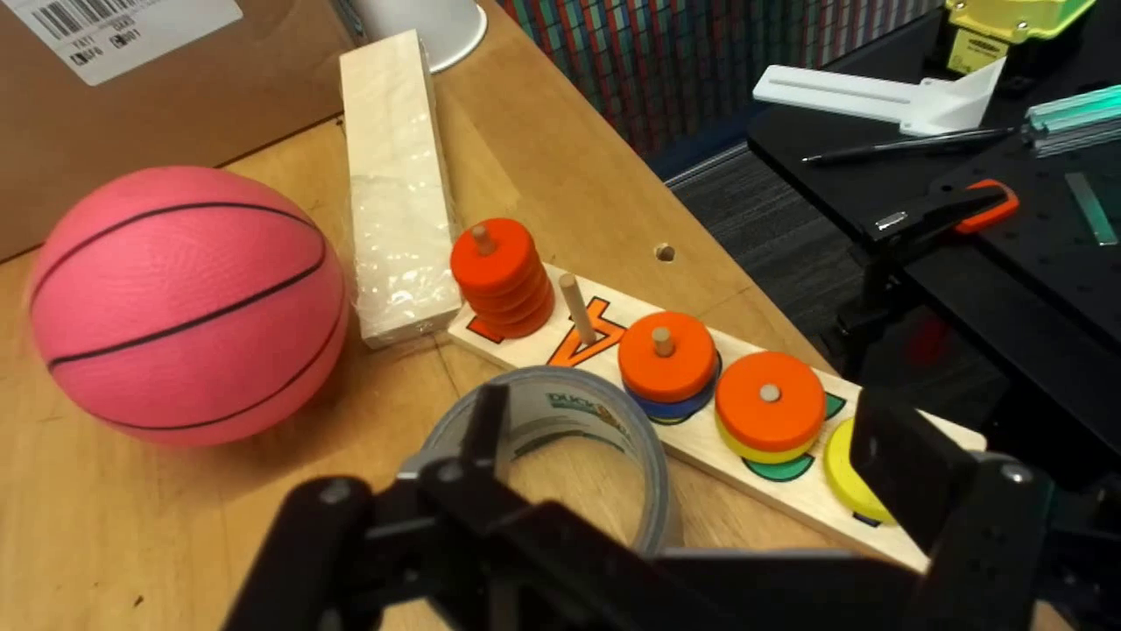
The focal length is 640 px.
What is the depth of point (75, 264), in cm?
21.8
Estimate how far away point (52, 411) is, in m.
0.359
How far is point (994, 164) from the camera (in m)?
0.436
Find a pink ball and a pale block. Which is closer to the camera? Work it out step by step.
Pink ball: at (189, 305), depth ≈ 22.3 cm
Pale block: at (394, 200), depth ≈ 34.6 cm
Compare the depths: 22.3 < 34.6
Answer: pink ball
